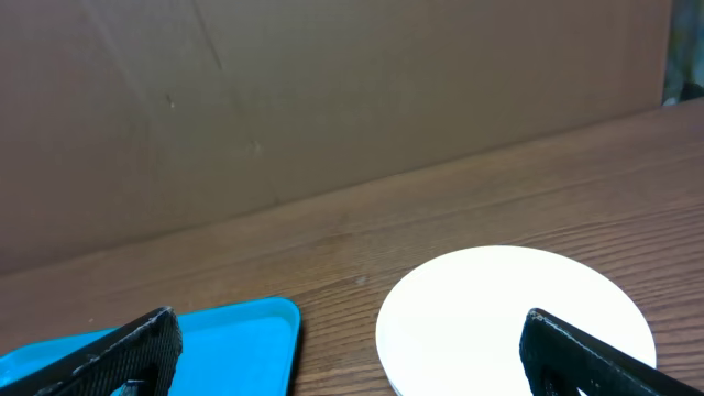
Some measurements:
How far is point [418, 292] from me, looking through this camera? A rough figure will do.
That's 33 centimetres.
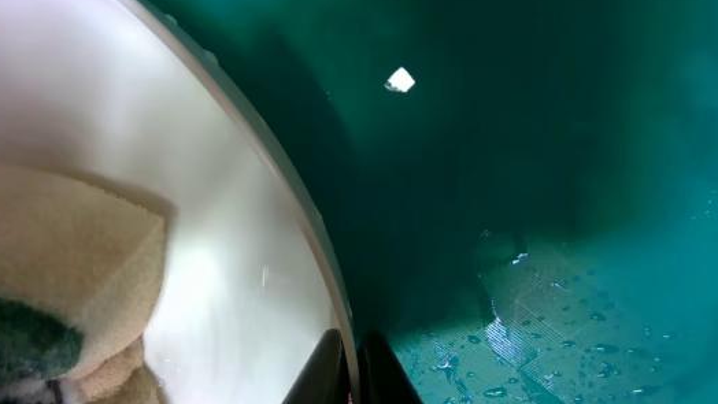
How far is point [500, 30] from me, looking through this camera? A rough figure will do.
That's 7 centimetres.
